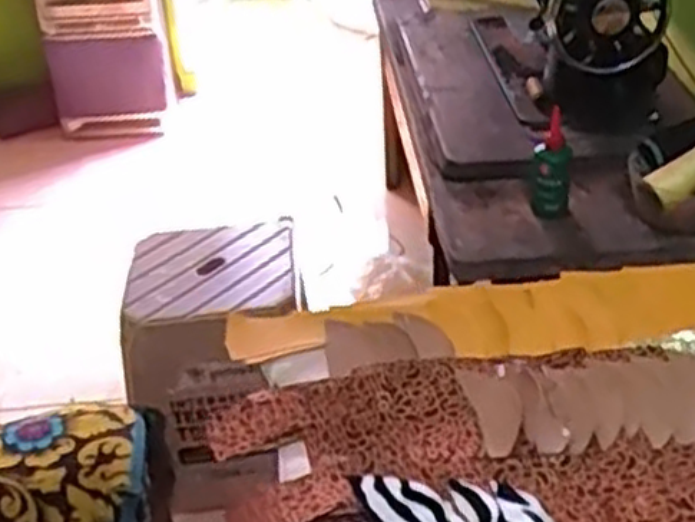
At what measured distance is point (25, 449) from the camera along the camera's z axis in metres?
1.363

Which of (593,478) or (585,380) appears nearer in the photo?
(593,478)

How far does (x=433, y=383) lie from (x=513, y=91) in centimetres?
58.9

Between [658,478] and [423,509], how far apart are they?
0.179 metres

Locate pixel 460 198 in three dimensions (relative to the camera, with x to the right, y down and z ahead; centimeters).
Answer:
(13.0, -7.2, 110.9)

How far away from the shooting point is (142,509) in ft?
4.391

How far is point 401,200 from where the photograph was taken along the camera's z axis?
2.773 meters

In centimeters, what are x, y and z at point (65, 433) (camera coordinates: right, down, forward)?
(-38.9, 23.8, 138.0)

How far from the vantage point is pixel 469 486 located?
0.732 meters

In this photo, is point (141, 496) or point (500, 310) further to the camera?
point (141, 496)

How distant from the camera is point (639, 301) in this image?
898 millimetres

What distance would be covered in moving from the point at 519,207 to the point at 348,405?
0.392 m

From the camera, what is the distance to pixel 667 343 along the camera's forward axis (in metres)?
0.841

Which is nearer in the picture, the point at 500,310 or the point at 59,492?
the point at 500,310

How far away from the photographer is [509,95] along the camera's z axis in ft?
4.108

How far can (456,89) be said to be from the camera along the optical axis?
1309 millimetres

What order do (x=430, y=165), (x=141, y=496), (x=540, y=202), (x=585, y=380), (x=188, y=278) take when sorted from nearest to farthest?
(x=585, y=380) < (x=540, y=202) < (x=430, y=165) < (x=141, y=496) < (x=188, y=278)

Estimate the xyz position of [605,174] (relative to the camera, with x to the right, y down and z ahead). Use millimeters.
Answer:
(308, -103, 1143)

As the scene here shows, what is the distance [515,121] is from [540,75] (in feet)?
0.378

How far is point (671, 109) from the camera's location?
1.256m

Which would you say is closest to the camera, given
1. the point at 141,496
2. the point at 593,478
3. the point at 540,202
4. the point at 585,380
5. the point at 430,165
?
the point at 593,478

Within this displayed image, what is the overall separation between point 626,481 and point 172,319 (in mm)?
973

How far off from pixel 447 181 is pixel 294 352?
0.367 meters
